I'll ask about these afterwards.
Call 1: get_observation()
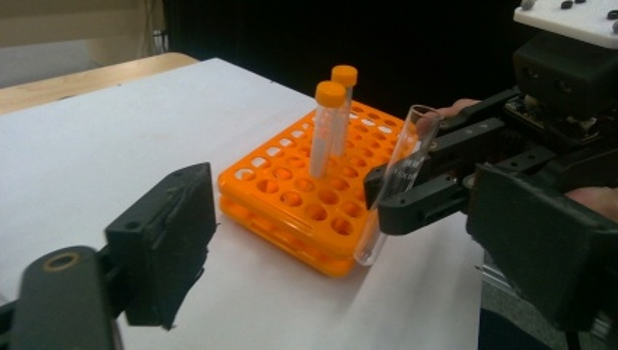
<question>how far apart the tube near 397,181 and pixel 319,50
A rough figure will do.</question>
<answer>As the crow flies, the tube near 397,181 to pixel 319,50 is 43 inches.</answer>
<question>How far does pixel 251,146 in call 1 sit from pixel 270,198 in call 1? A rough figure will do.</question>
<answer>The distance separating pixel 270,198 in call 1 and pixel 251,146 in call 1 is roughly 6 inches.</answer>
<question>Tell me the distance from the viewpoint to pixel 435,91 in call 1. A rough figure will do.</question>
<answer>Looking through the camera, pixel 435,91 in call 1 is about 39 inches away.</answer>
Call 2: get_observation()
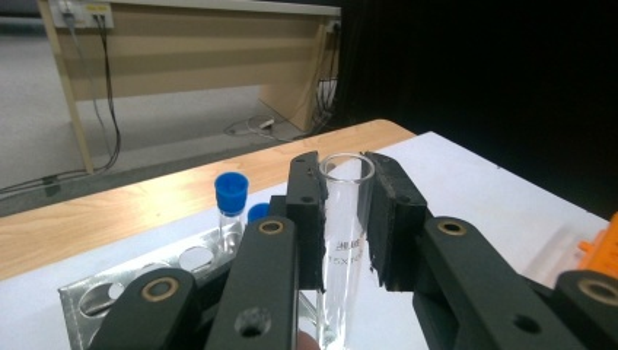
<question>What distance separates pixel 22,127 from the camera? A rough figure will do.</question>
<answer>The estimated depth of pixel 22,127 from the camera is 64 inches.</answer>
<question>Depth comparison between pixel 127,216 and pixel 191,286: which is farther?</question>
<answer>Of pixel 127,216 and pixel 191,286, the camera is farther from pixel 127,216.</answer>
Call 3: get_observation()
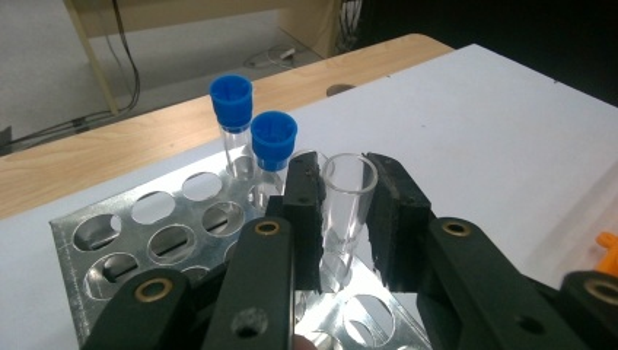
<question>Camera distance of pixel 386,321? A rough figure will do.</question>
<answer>Along the camera's viewing axis, pixel 386,321 is 5 inches out.</answer>
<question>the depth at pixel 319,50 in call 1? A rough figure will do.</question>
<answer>From the lens, pixel 319,50 in call 1 is about 45 inches away.</answer>
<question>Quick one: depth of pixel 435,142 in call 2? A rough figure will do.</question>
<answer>The camera is separated from pixel 435,142 in call 2 by 21 inches.</answer>
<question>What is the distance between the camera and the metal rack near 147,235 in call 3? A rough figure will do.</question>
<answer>From where the picture was taken, the metal rack near 147,235 in call 3 is about 5 inches away.</answer>
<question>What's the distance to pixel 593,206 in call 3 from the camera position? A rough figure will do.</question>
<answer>The depth of pixel 593,206 in call 3 is 10 inches.</answer>
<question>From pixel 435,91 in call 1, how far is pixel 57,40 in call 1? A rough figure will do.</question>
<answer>A string stretched from pixel 435,91 in call 1 to pixel 57,40 in call 1 would measure 62 inches.</answer>
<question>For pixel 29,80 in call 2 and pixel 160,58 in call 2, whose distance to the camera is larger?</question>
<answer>In terms of distance to the camera, between pixel 29,80 in call 2 and pixel 160,58 in call 2 the larger belongs to pixel 29,80 in call 2.</answer>
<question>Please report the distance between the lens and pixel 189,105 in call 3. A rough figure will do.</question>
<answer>The image puts pixel 189,105 in call 3 at a depth of 14 inches.</answer>
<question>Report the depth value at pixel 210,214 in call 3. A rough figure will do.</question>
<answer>Seen from the camera, pixel 210,214 in call 3 lies at a depth of 6 inches.</answer>
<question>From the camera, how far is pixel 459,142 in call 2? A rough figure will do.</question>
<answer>Measured from the camera, pixel 459,142 in call 2 is 46 inches away.</answer>
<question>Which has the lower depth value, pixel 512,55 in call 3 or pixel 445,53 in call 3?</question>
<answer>Looking at pixel 512,55 in call 3 and pixel 445,53 in call 3, what sits nearer the lens is pixel 445,53 in call 3.</answer>
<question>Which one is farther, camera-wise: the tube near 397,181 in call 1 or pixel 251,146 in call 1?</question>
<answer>Of the tube near 397,181 in call 1 and pixel 251,146 in call 1, the one farther from the camera is pixel 251,146 in call 1.</answer>
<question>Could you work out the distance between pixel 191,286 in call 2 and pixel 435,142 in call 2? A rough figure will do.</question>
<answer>The segment joining pixel 191,286 in call 2 and pixel 435,142 in call 2 has a length of 21 inches.</answer>
